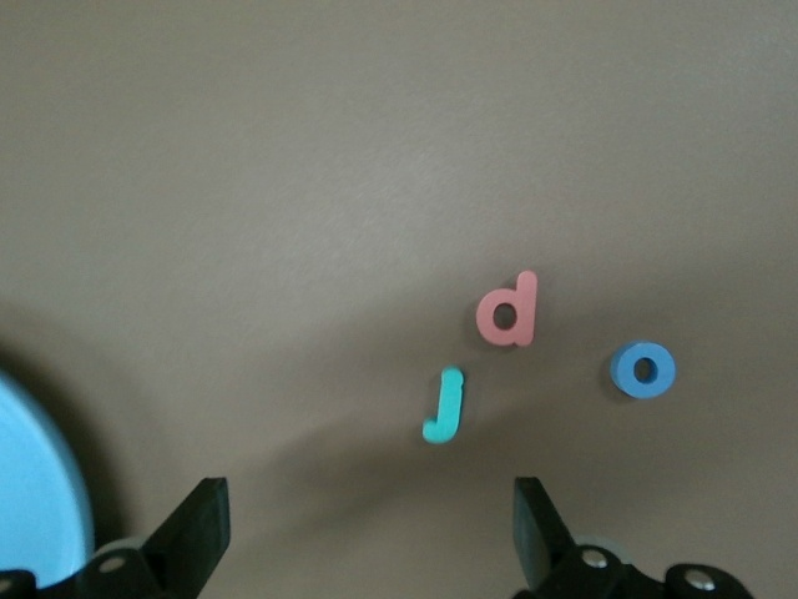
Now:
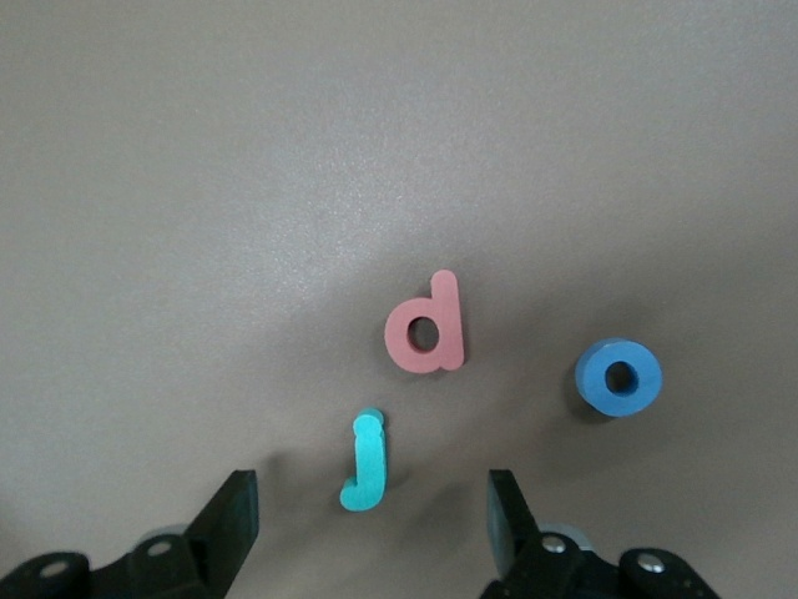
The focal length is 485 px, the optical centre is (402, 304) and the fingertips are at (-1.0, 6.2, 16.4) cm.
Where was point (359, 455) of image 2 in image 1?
[442, 400]
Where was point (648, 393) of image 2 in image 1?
[664, 384]
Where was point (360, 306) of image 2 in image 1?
[459, 289]
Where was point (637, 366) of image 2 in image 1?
[658, 362]
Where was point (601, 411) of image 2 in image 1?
[627, 393]
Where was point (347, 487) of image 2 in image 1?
[428, 423]
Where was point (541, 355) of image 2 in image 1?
[589, 345]
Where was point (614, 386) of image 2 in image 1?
[639, 375]
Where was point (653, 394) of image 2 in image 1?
[667, 385]
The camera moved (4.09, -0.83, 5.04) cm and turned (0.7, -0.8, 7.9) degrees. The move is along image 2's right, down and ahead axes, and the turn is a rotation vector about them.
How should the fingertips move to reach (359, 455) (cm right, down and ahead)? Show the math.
Match in image 1: (442, 400)
Lens distortion: small
With the camera's turn undone = (442, 400) rotated by (-0.7, 0.8, -7.9) degrees = (462, 399)
Disparity in x = 462 − 359 = 103 px
Pixels from centre = 462 − 402 = 60 px
Depth = (focal length × move right − pixels from centre × move ahead) / disparity = (485 × 4.09 − 60 × 5.04) / 103 = (1983.65 − 302.4) / 103 = 1681.25 / 103 = 16.3 cm
Right of the camera = (x − centre x) × depth / focal length = (359 − 402) × 16.3 / 485 = -1.4 cm
Down from the camera = (y − centre y) × depth / focal length = (455 − 304) × 16.3 / 485 = 5.1 cm
From the fingertips = (right, down, depth) − fingertips = (-1.4, 5.1, 16.3) − (-1.0, 6.2, 16.4) = (-0.4, -1.1, -0.1) cm
Between the fingers? maybe
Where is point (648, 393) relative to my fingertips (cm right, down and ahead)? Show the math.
Match in image 1: (664, 384)
Lens distortion: small
With the camera's turn undone = (664, 384) rotated by (-0.7, 0.8, -7.9) degrees = (682, 353)
Disparity in y = 353 − 393 = -40 px
Pixels from centre = 353 − 304 = 49 px
Depth = (focal length × move down − pixels from centre × move ahead) / disparity = (485 × (-0.83) − 49 × 5.04) / (-40) = (-402.55 − 246.96) / (-40) = -649.51 / (-40) = 16.2 cm
Right of the camera = (x − centre x) × depth / focal length = (648 − 402) × 16.2 / 485 = 8.2 cm
Down from the camera = (y − centre y) × depth / focal length = (393 − 304) × 16.2 / 485 = 3.0 cm
From the fingertips = (right, down, depth) − fingertips = (8.2, 3.0, 16.2) − (-1.0, 6.2, 16.4) = (9.2, -3.2, -0.2) cm
Between the fingers? no
